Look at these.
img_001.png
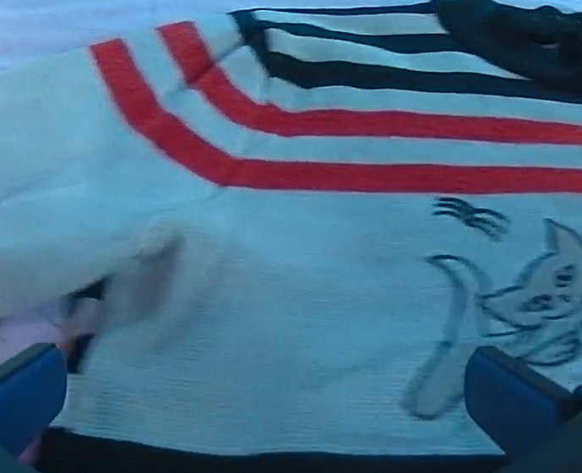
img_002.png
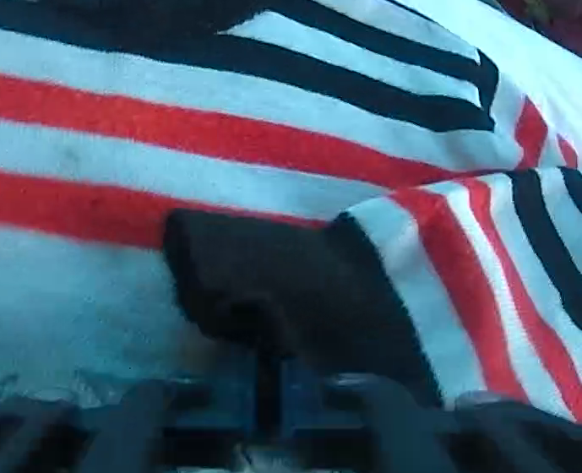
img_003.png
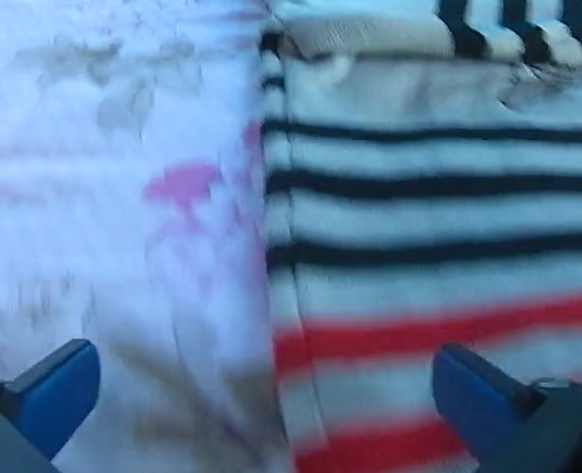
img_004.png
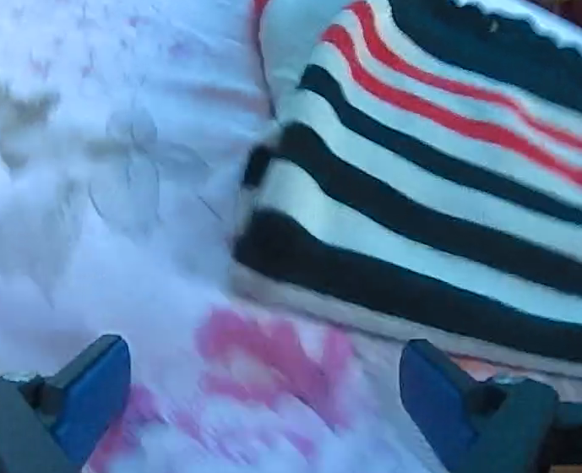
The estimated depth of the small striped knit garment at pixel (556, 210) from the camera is twenty-five centimetres.
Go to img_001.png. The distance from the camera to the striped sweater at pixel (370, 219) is twenty-three centimetres.
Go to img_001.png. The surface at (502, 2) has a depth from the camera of thirty-six centimetres.
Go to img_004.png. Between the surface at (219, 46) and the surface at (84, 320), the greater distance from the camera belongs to the surface at (219, 46).
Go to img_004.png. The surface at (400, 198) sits twenty-two centimetres from the camera.
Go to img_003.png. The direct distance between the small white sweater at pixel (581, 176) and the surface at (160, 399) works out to eighteen centimetres.
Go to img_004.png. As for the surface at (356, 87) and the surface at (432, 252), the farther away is the surface at (356, 87).
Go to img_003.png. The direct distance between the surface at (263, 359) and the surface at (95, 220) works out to eight centimetres.
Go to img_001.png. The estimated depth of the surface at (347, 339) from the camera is twenty centimetres.
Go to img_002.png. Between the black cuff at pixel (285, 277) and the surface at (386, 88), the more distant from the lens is the surface at (386, 88).
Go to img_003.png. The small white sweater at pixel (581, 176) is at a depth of twenty-three centimetres.
